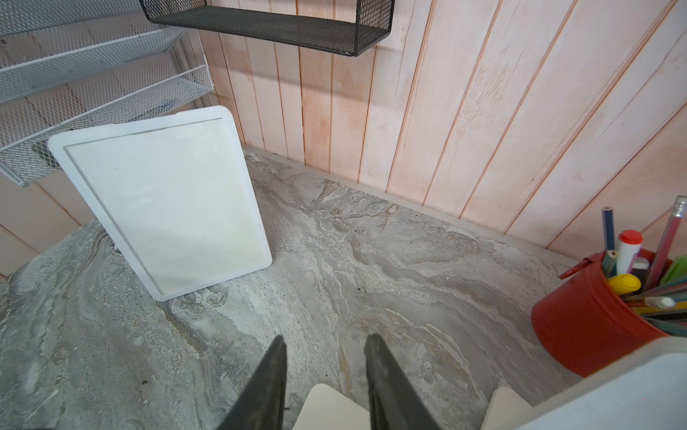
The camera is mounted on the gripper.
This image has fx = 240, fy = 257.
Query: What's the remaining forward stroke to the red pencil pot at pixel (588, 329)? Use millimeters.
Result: 118 millimeters more.
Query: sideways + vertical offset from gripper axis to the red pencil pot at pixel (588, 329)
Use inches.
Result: It's 10.9 inches to the right and 5.2 inches down.
